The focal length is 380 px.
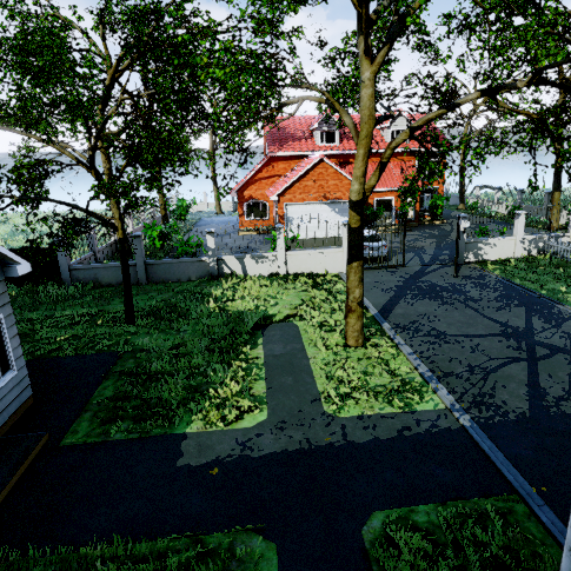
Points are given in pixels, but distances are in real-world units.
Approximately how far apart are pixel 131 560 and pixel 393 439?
4.74m

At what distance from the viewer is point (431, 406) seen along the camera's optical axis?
28.0ft

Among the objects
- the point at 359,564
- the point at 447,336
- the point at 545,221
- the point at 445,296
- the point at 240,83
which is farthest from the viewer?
the point at 545,221

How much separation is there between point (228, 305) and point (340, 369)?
5.81 m

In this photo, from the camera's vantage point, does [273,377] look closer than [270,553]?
No

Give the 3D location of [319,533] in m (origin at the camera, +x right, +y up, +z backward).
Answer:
(0.52, -3.64, -5.80)

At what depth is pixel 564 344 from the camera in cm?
1078

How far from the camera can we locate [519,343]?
11001 mm

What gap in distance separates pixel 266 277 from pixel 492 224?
22.1m

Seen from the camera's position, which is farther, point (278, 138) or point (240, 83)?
point (278, 138)

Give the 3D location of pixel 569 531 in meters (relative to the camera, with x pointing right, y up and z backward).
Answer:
(2.62, -2.25, -3.48)

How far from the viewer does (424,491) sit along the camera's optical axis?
6370 mm

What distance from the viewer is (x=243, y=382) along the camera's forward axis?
32.0 ft

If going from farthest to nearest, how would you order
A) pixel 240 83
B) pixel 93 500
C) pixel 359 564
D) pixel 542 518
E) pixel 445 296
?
pixel 445 296
pixel 240 83
pixel 93 500
pixel 542 518
pixel 359 564

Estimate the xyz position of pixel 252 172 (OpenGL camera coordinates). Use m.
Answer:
(-2.58, 9.15, -29.91)

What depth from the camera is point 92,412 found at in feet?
28.9

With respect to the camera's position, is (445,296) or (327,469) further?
(445,296)

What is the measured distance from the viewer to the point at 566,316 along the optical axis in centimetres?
1262

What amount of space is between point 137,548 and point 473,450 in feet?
19.4

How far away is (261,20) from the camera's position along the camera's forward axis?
21.7 m

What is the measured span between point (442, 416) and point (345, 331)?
3785 mm

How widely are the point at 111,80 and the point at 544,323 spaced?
22.9m

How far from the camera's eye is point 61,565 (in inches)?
217
